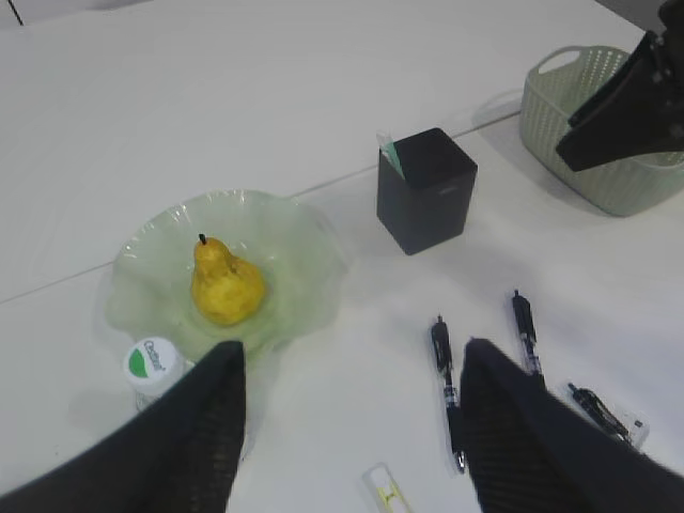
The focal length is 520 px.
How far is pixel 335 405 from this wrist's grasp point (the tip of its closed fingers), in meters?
0.372

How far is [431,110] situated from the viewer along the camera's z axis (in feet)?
2.420

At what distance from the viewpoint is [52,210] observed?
2.101ft

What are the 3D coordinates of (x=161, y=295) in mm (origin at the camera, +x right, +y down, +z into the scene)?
(-183, 57, 534)

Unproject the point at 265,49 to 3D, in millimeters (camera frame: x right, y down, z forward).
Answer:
(-123, -303, 846)

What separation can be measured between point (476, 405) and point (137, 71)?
845mm

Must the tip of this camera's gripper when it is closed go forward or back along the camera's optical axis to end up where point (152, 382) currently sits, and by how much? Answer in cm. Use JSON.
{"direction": "forward", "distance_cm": 18.4}

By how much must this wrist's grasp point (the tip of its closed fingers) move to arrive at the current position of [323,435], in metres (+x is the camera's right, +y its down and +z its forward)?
(-0.019, 0.138, 0.335)

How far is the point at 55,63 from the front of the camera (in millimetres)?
841

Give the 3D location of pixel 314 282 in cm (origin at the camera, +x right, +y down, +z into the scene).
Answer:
(-2.8, 4.4, 52.6)

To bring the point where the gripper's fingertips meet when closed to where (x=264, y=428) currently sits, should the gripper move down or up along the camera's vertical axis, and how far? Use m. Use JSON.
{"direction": "down", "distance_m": 0.134}

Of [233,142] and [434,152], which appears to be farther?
[233,142]

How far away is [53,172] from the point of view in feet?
2.240

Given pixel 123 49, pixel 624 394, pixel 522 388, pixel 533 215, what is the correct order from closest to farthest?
pixel 522 388, pixel 624 394, pixel 533 215, pixel 123 49

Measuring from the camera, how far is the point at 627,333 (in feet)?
1.673

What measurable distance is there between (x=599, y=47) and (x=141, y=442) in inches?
28.75

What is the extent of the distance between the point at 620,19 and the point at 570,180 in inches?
16.65

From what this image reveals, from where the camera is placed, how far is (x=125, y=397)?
0.485 m

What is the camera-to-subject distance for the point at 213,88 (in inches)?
31.00

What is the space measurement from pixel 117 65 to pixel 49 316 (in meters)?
0.460

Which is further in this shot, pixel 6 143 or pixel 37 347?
pixel 6 143

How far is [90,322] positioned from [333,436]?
0.275 meters

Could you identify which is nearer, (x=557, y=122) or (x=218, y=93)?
(x=557, y=122)

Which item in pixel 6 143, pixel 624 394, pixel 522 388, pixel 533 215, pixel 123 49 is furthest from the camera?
pixel 123 49

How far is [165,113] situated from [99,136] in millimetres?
92

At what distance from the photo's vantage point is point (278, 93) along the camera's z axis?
77.4cm

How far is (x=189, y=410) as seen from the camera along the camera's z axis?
87mm
